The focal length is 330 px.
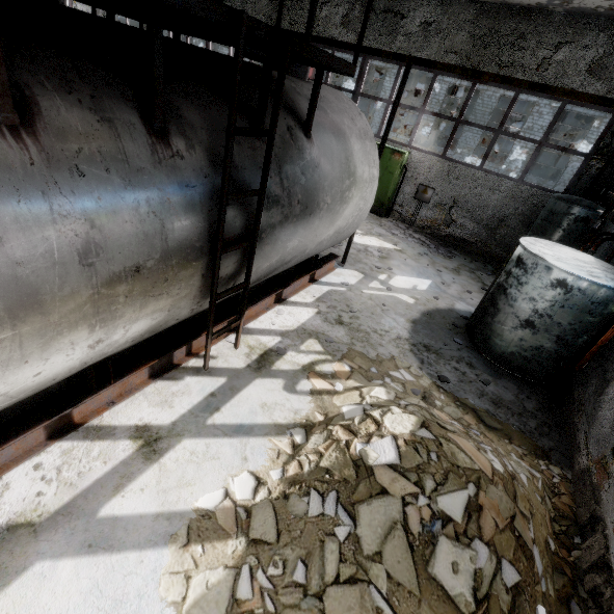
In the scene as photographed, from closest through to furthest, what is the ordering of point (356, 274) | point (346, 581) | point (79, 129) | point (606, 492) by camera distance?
point (79, 129) < point (346, 581) < point (606, 492) < point (356, 274)

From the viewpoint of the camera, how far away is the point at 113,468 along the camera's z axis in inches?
135

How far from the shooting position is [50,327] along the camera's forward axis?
246cm

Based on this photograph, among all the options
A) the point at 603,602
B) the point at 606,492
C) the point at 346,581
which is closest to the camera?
the point at 346,581

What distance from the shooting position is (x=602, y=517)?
3.89 metres

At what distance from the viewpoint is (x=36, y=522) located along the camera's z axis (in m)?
2.92

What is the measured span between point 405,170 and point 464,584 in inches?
482

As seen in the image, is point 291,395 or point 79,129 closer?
point 79,129

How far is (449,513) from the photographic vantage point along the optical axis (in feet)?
10.3

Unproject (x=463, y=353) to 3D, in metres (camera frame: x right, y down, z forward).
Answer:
(3.11, 0.92, 6.68)

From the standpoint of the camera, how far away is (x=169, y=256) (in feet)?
10.2

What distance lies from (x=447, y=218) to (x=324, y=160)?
9.01 m

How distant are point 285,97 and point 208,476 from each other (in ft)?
16.1

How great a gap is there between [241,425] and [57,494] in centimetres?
186

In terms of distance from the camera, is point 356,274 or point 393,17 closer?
point 356,274

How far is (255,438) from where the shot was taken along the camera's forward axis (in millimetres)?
4068

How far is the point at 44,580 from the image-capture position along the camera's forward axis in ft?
8.68

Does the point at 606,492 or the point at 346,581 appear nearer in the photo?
the point at 346,581

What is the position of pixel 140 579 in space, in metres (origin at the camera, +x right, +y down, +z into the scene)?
(-1.38, 2.25, 2.79)

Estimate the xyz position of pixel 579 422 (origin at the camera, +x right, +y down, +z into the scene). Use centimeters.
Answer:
(426, 180, 532)

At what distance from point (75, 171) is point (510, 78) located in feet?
22.1

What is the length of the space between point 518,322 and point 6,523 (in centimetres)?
742

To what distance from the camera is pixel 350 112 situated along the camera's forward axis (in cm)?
617
